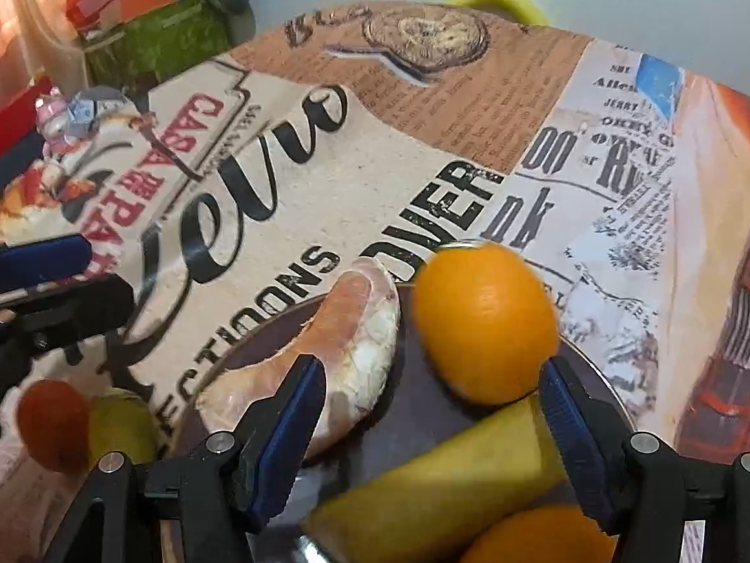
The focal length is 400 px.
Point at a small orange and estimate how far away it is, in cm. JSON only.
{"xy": [482, 308], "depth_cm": 13.1}
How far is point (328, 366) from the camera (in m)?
0.146
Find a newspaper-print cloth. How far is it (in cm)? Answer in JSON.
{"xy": [389, 134], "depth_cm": 29.4}
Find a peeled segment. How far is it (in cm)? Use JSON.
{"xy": [353, 332], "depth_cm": 15.5}
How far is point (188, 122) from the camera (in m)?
0.288
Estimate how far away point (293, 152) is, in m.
0.260
